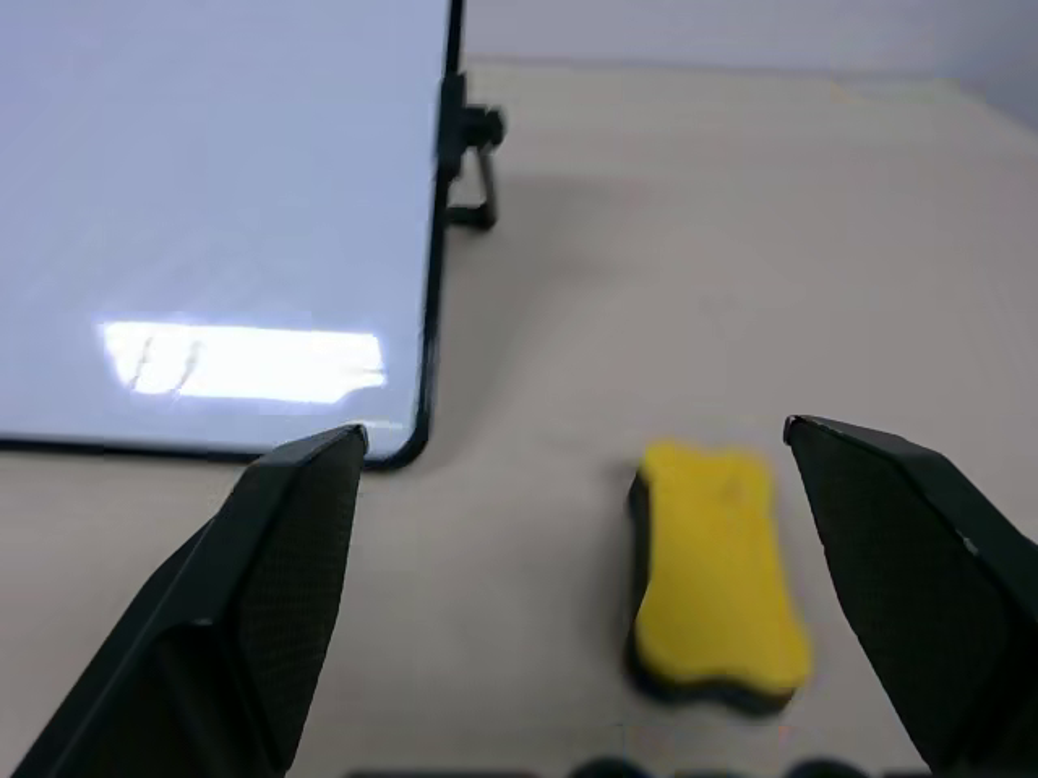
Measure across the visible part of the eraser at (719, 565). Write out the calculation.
Physical size: about 7.2 cm
Opposite edges: (717, 701), (722, 450)
Apparent size = sqrt((722 - 717)^2 + (701 - 450)^2) = 251 px
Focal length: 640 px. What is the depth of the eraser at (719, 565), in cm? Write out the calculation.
Depth = focal length * physical size / apparent size = 640 * 7.2 / 251 = 18.4 cm
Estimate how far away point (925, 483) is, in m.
0.073
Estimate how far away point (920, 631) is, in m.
0.071
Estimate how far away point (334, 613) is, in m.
0.090
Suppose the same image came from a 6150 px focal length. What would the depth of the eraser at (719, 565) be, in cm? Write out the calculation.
Depth = focal length * physical size / apparent size = 6150 * 7.2 / 251 = 176.4 cm
